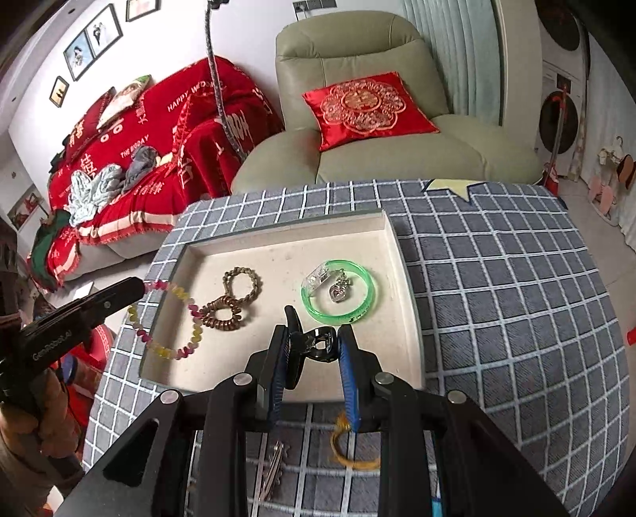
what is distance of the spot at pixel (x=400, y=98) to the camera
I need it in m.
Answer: 0.684 m
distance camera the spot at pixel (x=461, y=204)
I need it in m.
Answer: 0.306 m
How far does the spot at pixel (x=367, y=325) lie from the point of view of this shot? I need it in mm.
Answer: 231 mm
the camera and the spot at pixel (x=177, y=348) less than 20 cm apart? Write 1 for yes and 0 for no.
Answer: 0
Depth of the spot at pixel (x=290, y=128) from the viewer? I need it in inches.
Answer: 39.2 in
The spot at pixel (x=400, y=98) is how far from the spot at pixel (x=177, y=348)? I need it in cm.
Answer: 97.5 cm
